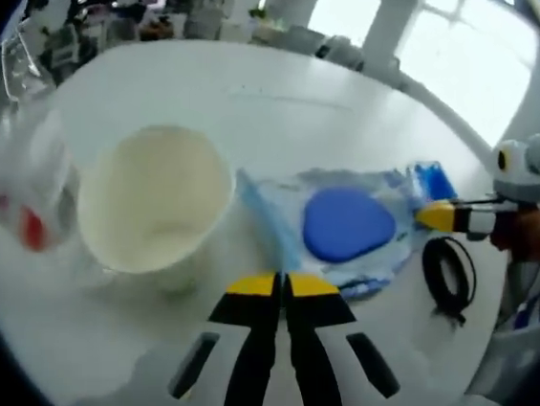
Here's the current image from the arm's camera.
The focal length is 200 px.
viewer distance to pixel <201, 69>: 35.3 cm
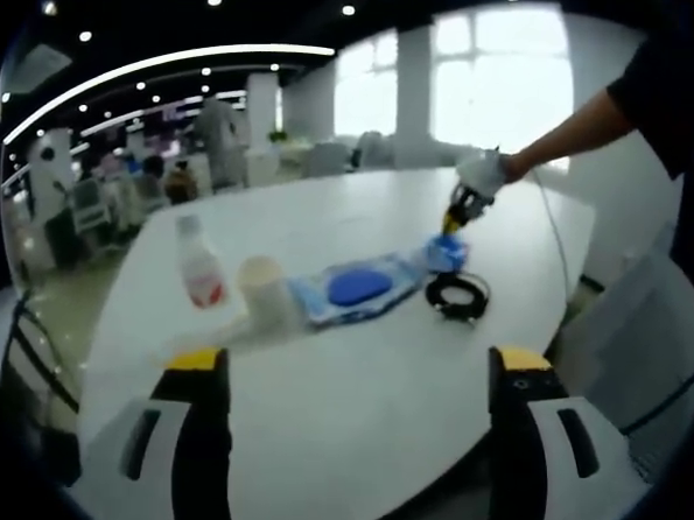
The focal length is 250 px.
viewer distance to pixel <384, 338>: 31.6 cm
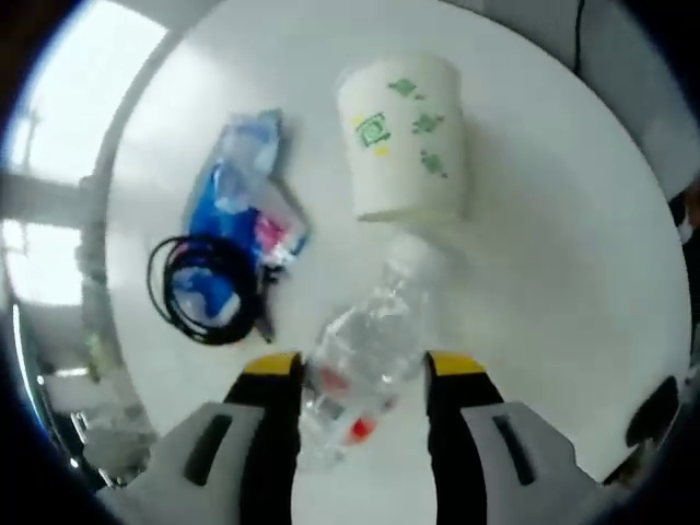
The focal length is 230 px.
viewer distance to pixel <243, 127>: 17.6 cm
